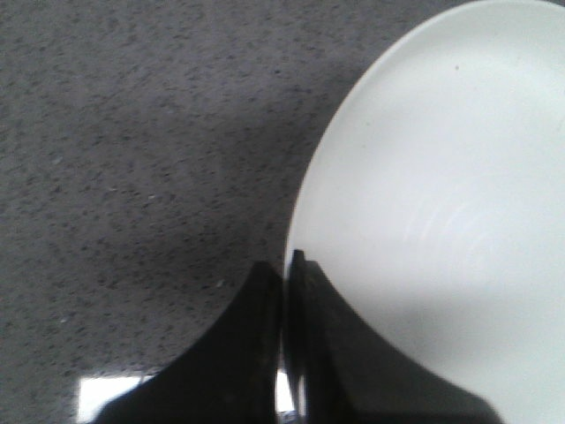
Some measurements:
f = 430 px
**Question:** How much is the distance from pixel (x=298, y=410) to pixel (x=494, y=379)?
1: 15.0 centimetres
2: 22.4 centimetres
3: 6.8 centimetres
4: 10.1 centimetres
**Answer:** 4: 10.1 centimetres

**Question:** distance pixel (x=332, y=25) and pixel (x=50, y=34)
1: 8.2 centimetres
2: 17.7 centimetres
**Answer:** 2: 17.7 centimetres

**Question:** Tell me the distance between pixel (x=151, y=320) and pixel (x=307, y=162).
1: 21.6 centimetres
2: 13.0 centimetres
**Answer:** 2: 13.0 centimetres

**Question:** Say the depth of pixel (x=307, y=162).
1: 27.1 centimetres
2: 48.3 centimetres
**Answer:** 1: 27.1 centimetres

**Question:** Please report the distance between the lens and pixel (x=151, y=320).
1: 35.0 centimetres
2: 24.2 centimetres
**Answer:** 2: 24.2 centimetres

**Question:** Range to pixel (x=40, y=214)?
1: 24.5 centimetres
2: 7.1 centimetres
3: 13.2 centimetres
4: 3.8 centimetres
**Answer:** 1: 24.5 centimetres

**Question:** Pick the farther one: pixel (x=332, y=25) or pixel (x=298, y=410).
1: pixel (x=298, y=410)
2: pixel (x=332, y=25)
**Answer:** 2: pixel (x=332, y=25)

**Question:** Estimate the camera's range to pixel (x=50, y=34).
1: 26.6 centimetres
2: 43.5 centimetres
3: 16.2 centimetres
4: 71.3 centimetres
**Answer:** 1: 26.6 centimetres

